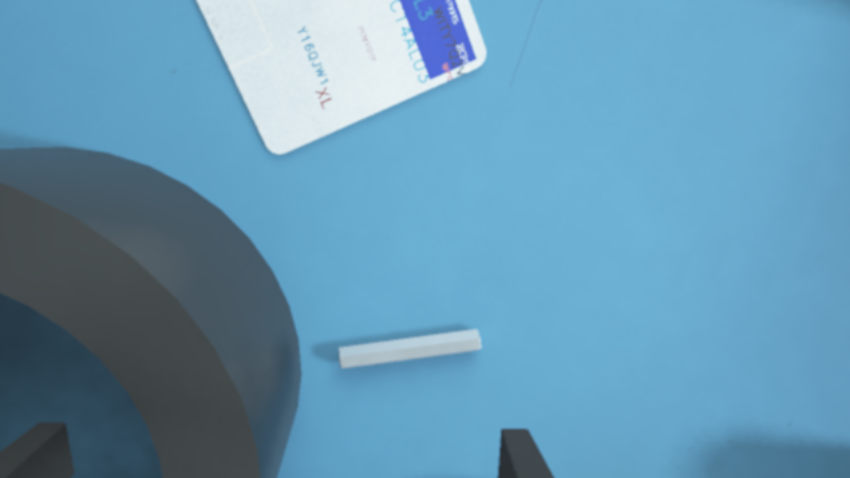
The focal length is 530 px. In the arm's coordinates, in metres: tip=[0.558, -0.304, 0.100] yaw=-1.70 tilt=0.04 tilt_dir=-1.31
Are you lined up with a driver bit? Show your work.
Driver bit: pixel (410, 348)
Spot straight below the gripper: (310, 364)
Error right in the image ≈ 0.025 m
Error up in the image ≈ 0.006 m
Image right, in the arm's axes = (cos(yaw), sin(yaw)) = (cos(-1.70), sin(-1.70)) = (-0.129, -0.992)
Image up, in the arm's axes = (-sin(yaw), cos(yaw)) = (0.992, -0.129)
Move = error right × image right + error up × image up = 0.025 × (-0.129, -0.992) + 0.006 × (0.992, -0.129) = (0.003, -0.026) m
Target = tip + move = (0.558, -0.304) + (0.003, -0.026) = (0.561, -0.330) m
Length of the move = √(0.003² + (-0.026)²) = 0.026 m
Lined up (within 0.02 m)? 0.026 ≥ 0.02, so no
